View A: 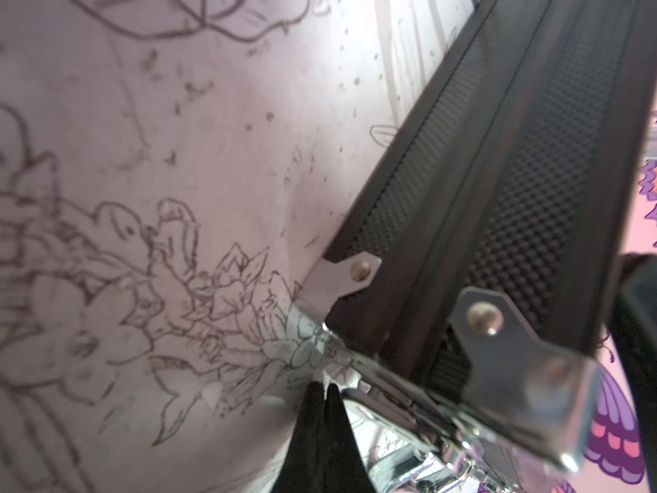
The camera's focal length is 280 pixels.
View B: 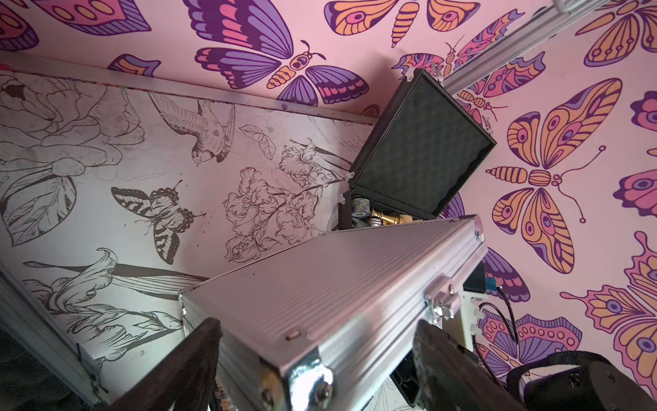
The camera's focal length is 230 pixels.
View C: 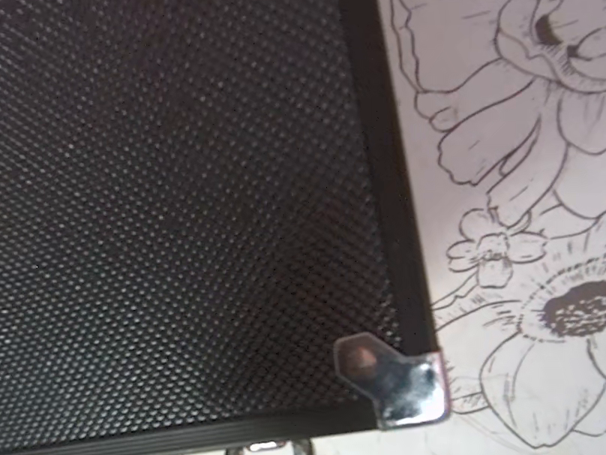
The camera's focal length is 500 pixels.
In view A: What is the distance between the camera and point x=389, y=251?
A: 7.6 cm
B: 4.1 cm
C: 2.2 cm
A

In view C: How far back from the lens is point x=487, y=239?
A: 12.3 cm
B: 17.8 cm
B

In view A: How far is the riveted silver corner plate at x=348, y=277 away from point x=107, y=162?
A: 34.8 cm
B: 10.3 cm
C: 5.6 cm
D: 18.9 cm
C

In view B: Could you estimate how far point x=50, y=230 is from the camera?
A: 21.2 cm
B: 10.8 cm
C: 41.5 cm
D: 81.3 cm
A

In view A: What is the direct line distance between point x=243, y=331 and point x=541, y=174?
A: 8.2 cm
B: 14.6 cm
A

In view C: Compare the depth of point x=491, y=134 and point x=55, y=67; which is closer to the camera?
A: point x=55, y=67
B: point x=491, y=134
A

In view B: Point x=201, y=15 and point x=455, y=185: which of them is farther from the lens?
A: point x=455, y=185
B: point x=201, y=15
A

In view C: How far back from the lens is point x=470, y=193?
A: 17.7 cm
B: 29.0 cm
A

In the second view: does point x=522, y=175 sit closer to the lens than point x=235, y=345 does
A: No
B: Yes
A

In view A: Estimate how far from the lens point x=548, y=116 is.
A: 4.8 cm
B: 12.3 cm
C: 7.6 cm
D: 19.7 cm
C

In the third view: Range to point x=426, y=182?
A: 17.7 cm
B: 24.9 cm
A

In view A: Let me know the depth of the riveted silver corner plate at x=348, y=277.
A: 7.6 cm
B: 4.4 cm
A

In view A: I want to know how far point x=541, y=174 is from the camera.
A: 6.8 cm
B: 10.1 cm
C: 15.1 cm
A

